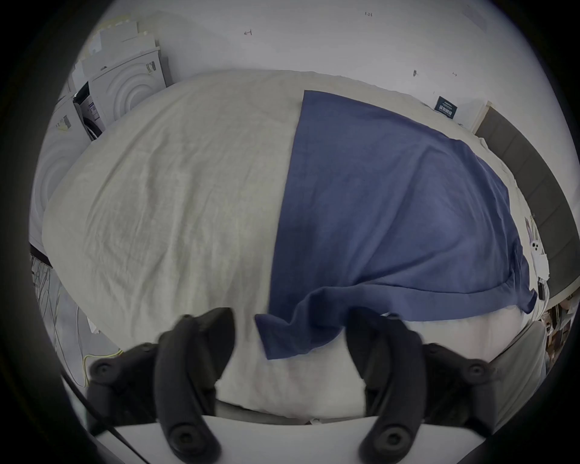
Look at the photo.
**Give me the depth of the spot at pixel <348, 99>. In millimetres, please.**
approximately 287mm

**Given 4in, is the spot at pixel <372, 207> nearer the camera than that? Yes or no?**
no

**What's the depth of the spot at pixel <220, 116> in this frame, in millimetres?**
approximately 267mm

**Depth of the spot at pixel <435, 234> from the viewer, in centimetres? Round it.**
approximately 16cm

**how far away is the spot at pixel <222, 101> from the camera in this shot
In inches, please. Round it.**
approximately 12in

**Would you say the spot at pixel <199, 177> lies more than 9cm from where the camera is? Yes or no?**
yes

